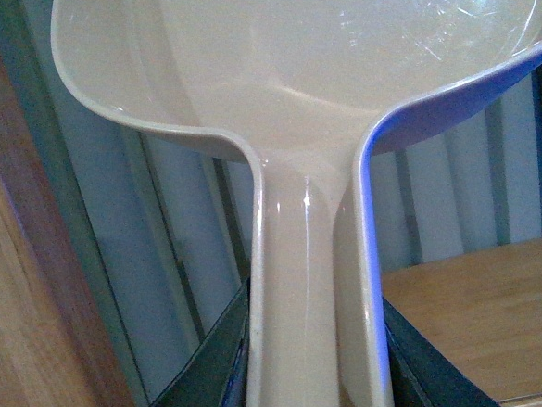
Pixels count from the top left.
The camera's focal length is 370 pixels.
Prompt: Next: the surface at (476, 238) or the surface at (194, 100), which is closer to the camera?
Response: the surface at (194, 100)

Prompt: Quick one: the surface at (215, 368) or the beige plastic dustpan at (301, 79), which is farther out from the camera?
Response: the beige plastic dustpan at (301, 79)

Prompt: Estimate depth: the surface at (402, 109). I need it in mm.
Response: 87 millimeters

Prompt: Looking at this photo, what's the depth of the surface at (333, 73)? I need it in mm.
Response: 174 millimeters

